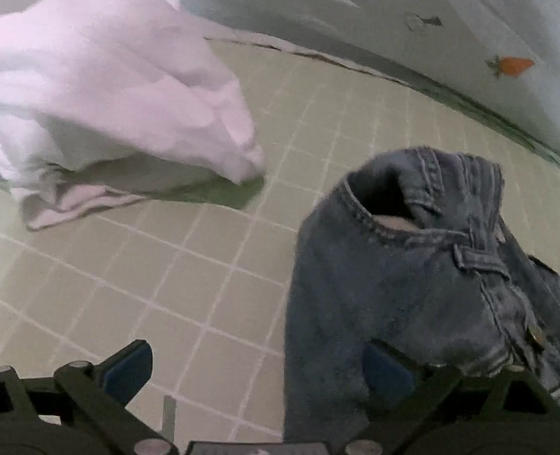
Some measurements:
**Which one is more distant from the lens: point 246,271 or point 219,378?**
Point 246,271.

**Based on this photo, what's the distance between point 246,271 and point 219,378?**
Approximately 0.075 metres.

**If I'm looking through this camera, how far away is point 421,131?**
Approximately 0.386 metres.

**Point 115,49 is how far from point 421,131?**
Approximately 0.334 metres.

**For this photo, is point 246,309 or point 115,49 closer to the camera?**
Point 246,309.

